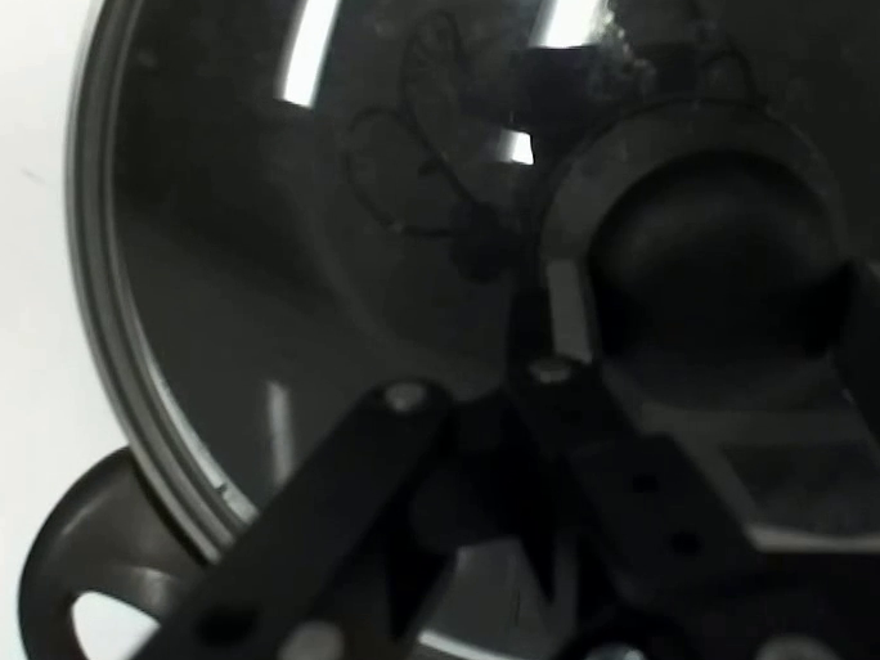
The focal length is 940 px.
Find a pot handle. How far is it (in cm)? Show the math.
Location: (108, 551)
Edges: (22, 635), (160, 514)
Size in pixels = √((160 − 22)² + (635 − 514)²) = 184 px
Physical size ≈ 4.6 cm
Distance from the camera = focal length × physical size / size in pixels = 940 × 4.6 / 184 = 23.5 cm
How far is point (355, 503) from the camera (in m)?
0.099
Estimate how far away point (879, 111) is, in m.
0.214
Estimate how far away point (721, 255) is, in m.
0.164
